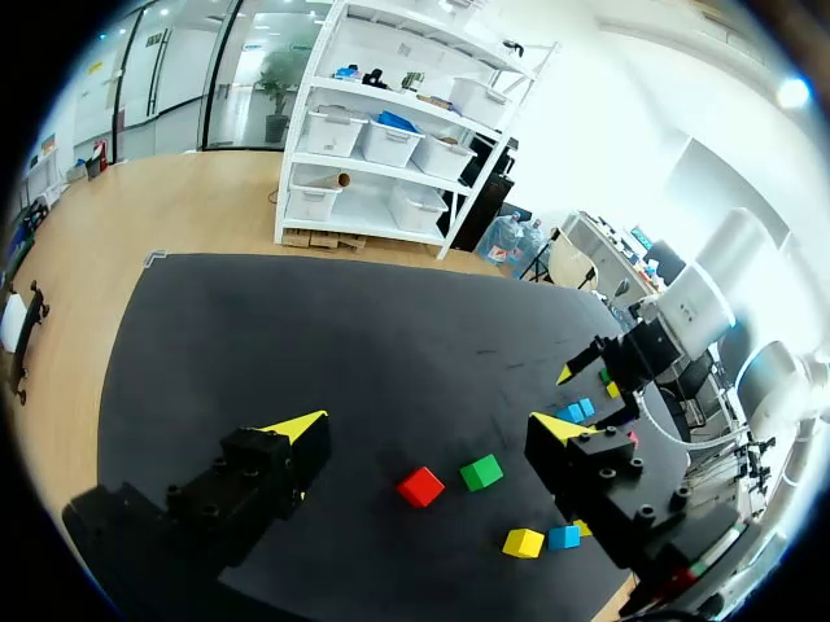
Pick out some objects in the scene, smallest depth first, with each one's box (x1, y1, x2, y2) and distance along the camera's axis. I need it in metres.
red cube: [397, 466, 445, 508]; 0.217 m
green cube: [460, 455, 503, 491]; 0.247 m
blue cube: [558, 404, 584, 424]; 0.354 m
white metal shelf: [311, 76, 501, 140]; 0.997 m
white plastic bin: [306, 106, 368, 157]; 1.028 m
white plastic bin: [450, 78, 511, 128]; 1.061 m
white metal shelf: [293, 136, 472, 196]; 1.175 m
white plastic bin: [363, 119, 424, 167]; 1.180 m
white plastic bin: [287, 183, 342, 220]; 1.287 m
white plastic bin: [412, 135, 475, 181]; 1.319 m
beige chair: [521, 228, 598, 290]; 1.519 m
white plastic bin: [389, 181, 449, 232]; 1.531 m
white metal shelf: [283, 188, 445, 245]; 1.571 m
large plastic water bottle: [476, 211, 523, 266]; 2.009 m

